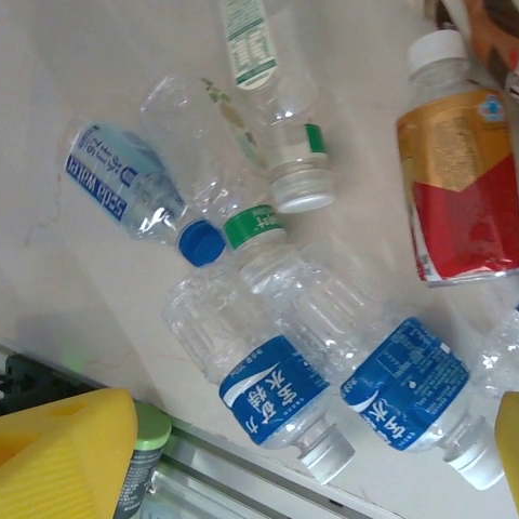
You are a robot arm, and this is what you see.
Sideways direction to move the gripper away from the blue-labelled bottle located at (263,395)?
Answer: right
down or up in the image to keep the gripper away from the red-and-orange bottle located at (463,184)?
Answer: down
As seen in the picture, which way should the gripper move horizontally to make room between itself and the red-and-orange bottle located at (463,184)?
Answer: left
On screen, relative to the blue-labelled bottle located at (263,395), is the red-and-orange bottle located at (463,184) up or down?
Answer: up
